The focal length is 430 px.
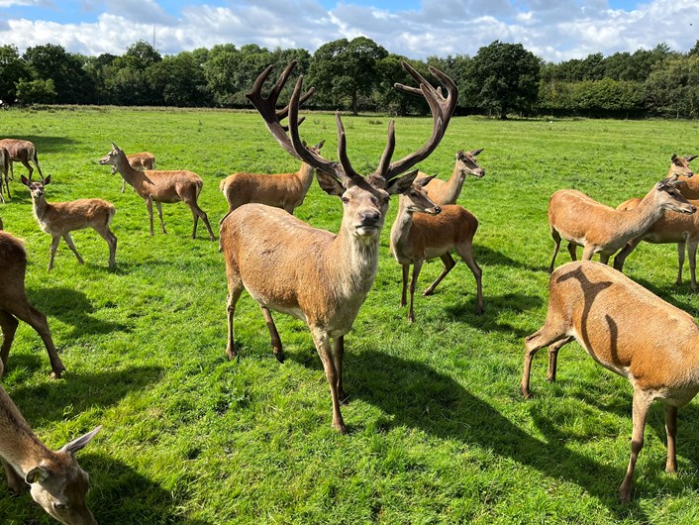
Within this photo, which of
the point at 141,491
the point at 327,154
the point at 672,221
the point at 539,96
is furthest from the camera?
the point at 539,96

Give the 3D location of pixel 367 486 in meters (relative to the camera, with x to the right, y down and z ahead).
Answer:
(0.15, 1.88, 3.60)

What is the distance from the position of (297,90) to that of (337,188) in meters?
1.06

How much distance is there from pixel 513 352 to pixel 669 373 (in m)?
2.24

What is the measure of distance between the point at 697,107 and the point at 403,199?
69.8 meters

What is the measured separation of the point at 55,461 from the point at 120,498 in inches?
33.4

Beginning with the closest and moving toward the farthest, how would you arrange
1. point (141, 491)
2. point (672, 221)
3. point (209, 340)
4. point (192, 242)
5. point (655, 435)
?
point (141, 491) → point (655, 435) → point (209, 340) → point (672, 221) → point (192, 242)

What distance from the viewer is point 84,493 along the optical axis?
279cm

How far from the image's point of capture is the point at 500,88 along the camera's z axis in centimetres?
5372

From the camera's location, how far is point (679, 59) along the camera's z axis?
2613 inches

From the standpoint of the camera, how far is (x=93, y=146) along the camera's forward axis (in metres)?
20.3

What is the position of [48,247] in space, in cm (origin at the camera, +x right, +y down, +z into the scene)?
(-597, -30, 849)

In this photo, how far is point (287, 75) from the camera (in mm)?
4664

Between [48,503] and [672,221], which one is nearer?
[48,503]

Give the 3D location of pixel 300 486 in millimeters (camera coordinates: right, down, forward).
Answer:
(-409, 1869, 3574)

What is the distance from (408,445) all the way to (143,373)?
3.05 m

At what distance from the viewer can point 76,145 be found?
66.9 feet

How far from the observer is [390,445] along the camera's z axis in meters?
4.03

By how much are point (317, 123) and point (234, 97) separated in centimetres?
4051

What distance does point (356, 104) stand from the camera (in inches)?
2461

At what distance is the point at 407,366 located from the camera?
5.25 metres

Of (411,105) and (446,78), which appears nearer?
(446,78)

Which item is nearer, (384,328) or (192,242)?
(384,328)
